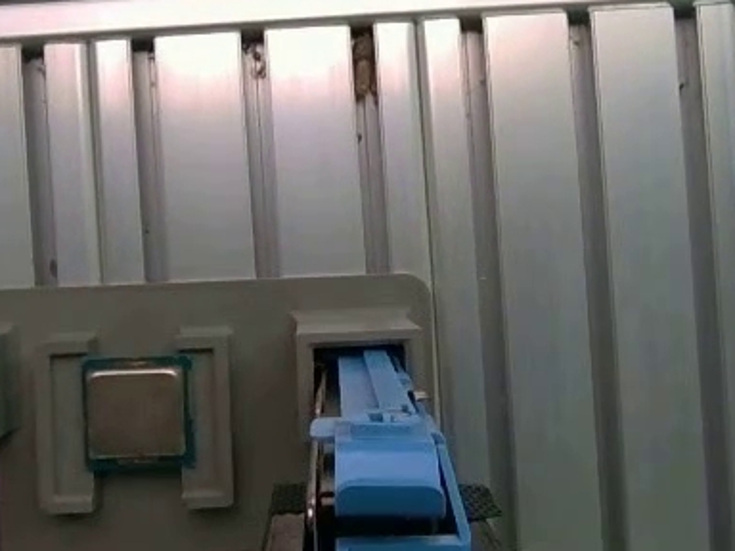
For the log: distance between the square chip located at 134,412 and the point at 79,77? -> 121 millimetres
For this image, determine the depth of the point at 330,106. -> 273 millimetres
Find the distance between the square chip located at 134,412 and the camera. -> 253 millimetres
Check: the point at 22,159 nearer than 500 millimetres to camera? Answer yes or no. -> yes
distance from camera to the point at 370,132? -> 279 millimetres
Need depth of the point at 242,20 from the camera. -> 269 millimetres
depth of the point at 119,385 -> 252 millimetres
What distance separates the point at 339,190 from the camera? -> 275 millimetres
